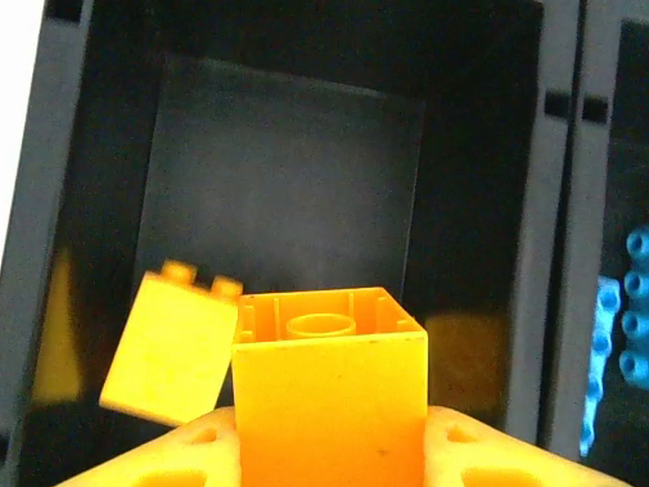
what is distance of the surface at x=168, y=298 to the camera
Options: 5.7 in | 12.1 in
5.7 in
What's the depth to the surface at x=109, y=429?
Options: 6.6 in | 13.8 in
6.6 in
Which is the more faraway one, the surface at x=339, y=415 or the surface at x=492, y=195?
Options: the surface at x=492, y=195 | the surface at x=339, y=415
the surface at x=492, y=195
Estimate how far from the lens the surface at x=467, y=477 is.
Options: 3.9 in | 1.8 in | 2.7 in
2.7 in
Which lies at a shorter distance from the camera: the surface at x=418, y=389 or the surface at x=10, y=9?
Options: the surface at x=10, y=9 | the surface at x=418, y=389
the surface at x=418, y=389
What's the length of the vector from the surface at x=339, y=415 to the surface at x=168, y=298?
Options: 1.6 in | 3.2 in
3.2 in
